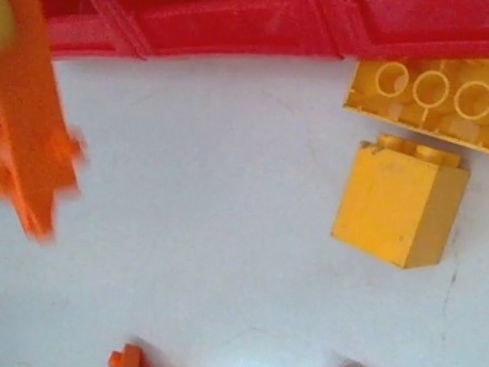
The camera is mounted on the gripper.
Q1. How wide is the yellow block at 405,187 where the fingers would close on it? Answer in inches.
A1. 1.6

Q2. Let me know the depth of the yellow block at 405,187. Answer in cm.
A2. 19.6

